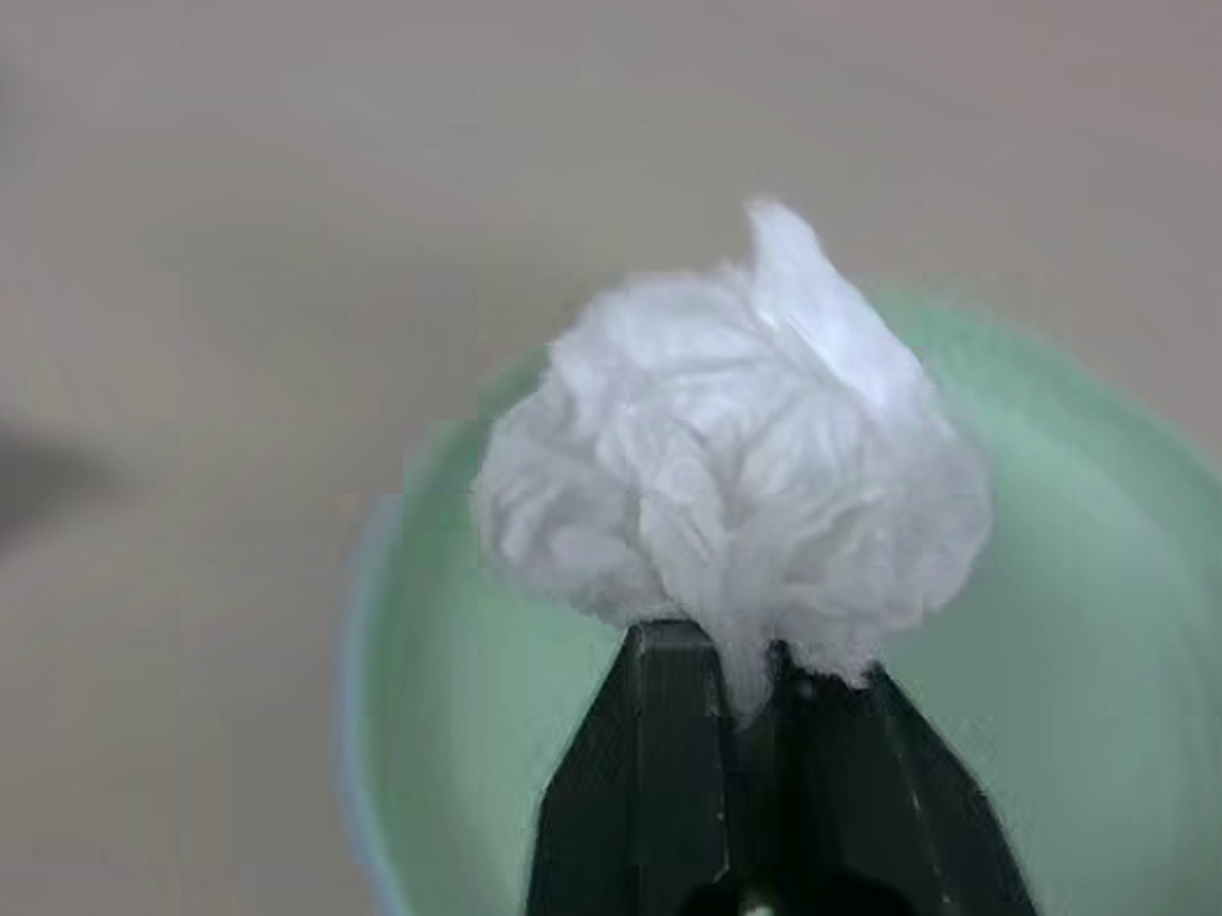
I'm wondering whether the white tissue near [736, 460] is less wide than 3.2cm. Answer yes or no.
No
